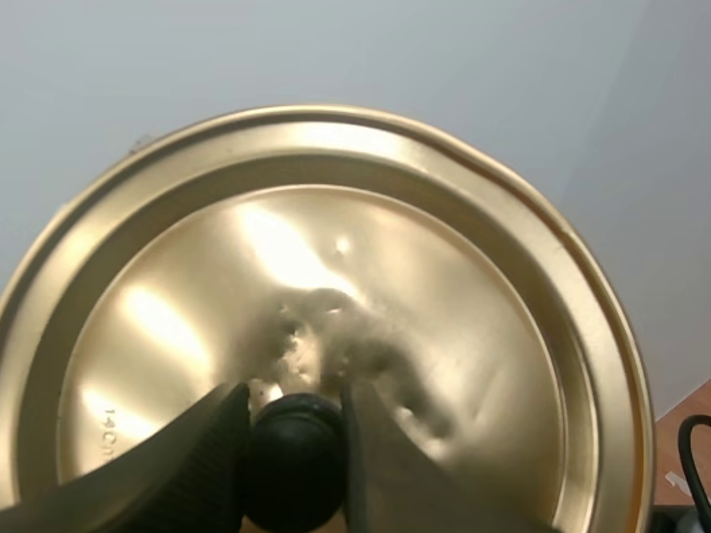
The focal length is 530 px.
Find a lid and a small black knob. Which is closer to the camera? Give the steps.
Lid: at (302, 248), depth ≈ 14.1 cm
Small black knob: at (292, 463), depth ≈ 11.3 cm
Compare the depths: 11.3 < 14.1
Closer to the camera: small black knob
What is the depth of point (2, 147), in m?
0.338
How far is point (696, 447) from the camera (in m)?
0.598
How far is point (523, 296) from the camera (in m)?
0.139
